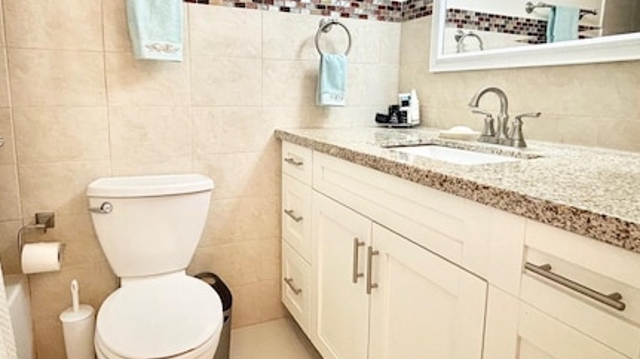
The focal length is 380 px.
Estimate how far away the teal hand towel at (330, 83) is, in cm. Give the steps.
Endpoints: (334, 53), (330, 106)
Physical size: about 23.1 cm
Apparent size = sqrt((334 - 330)^2 + (106 - 53)^2) = 53 px
Distance = focal length * physical size / apparent size = 380 * 23.1 / 53 = 165.6 cm
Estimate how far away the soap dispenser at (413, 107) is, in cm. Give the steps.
Endpoints: (410, 90), (416, 126)
Physical size: about 16.5 cm
Apparent size = sqrt((416 - 410)^2 + (126 - 90)^2) = 36 px
Distance = focal length * physical size / apparent size = 380 * 16.5 / 36 = 174.2 cm
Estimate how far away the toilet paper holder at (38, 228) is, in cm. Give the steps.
Endpoints: (17, 241), (54, 213)
Physical size: about 17.2 cm
Apparent size = sqrt((54 - 17)^2 + (241 - 213)^2) = 46 px
Distance = focal length * physical size / apparent size = 380 * 17.2 / 46 = 142.1 cm
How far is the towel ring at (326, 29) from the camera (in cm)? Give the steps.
Endpoints: (314, 38), (352, 38)
Physical size: about 17.3 cm
Apparent size = 352 - 314 = 38 px
Distance = focal length * physical size / apparent size = 380 * 17.3 / 38 = 173.0 cm
